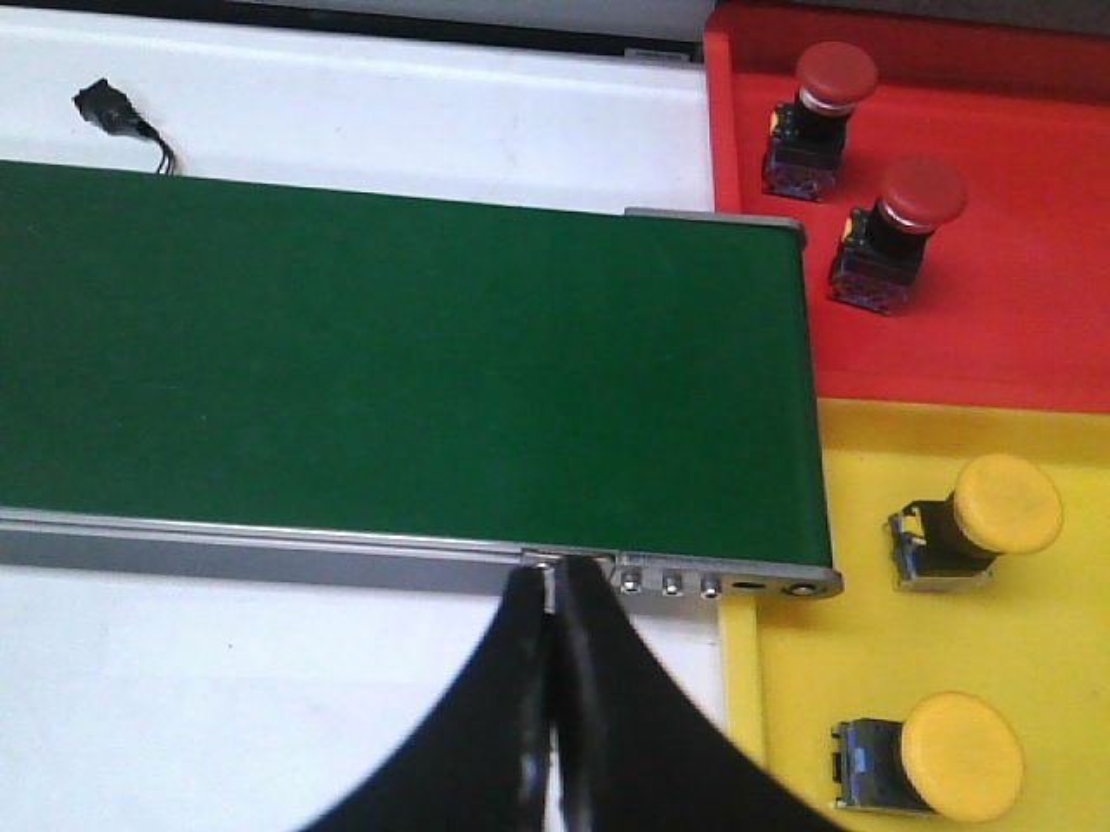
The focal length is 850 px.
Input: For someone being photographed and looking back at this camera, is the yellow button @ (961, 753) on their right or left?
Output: left
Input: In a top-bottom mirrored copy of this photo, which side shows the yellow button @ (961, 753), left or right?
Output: right
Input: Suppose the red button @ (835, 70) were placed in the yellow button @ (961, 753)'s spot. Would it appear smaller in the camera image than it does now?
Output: no
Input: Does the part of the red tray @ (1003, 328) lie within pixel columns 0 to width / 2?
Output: no
